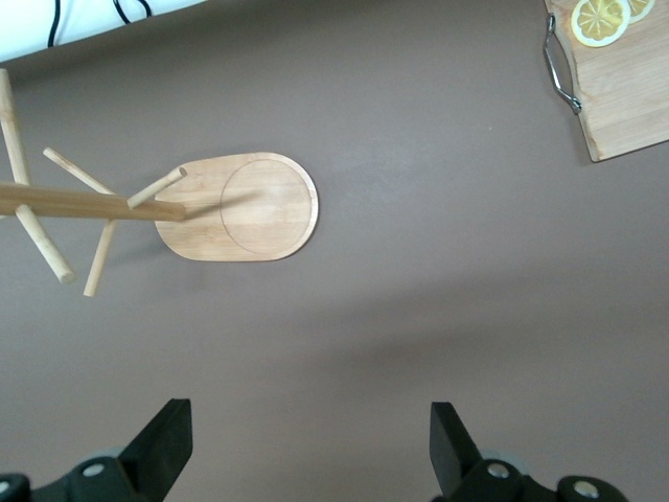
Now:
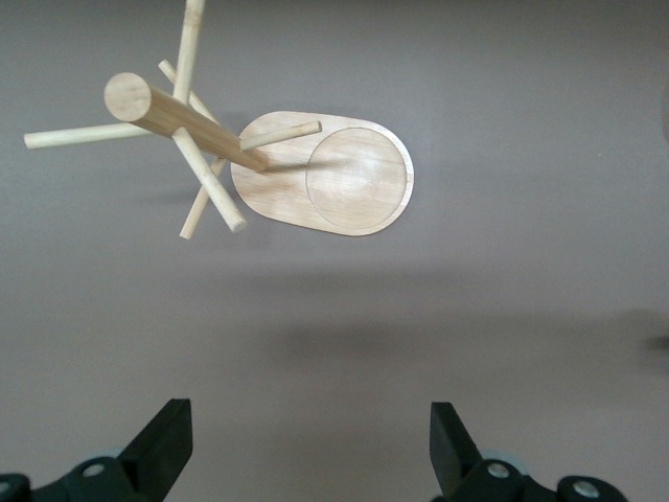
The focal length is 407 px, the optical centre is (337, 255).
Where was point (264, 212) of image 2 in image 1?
[193, 256]
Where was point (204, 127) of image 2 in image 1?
[56, 198]
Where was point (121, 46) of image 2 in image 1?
[46, 141]
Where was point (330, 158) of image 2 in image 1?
[239, 194]
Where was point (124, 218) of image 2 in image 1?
[78, 288]
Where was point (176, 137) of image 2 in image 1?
[18, 214]
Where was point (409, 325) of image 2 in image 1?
[349, 333]
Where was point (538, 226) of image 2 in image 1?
[449, 210]
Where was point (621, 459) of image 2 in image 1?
[599, 427]
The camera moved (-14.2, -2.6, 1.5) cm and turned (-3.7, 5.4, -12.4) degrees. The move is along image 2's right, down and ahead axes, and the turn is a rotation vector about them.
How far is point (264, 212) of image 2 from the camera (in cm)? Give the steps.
In image 1: (193, 256)
Lens distortion: small
Corrected for the turn = (193, 256) rotated by (3.7, -5.4, 12.4) degrees = (154, 193)
Shift in x = 154 - 264 = -110 px
Pixels from centre = 154 - 337 = -183 px
Depth = (focal length × move right - pixels from centre × move ahead) / shift = (407 × (-14.2) - (-183) × 1.5) / (-110) = (-5779.4 - (-274.5)) / (-110) = -5504.9 / (-110) = 50.0 cm
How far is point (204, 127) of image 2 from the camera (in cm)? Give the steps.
In image 1: (56, 198)
Lens distortion: small
Corrected for the turn = (56, 198) rotated by (3.7, -5.4, 12.4) degrees = (14, 97)
Shift in x = 14 - 204 = -190 px
Pixels from centre = 14 - 337 = -323 px
Depth = (focal length × move right - pixels from centre × move ahead) / shift = (407 × (-14.2) - (-323) × 1.5) / (-190) = (-5779.4 - (-484.5)) / (-190) = -5294.9 / (-190) = 27.9 cm
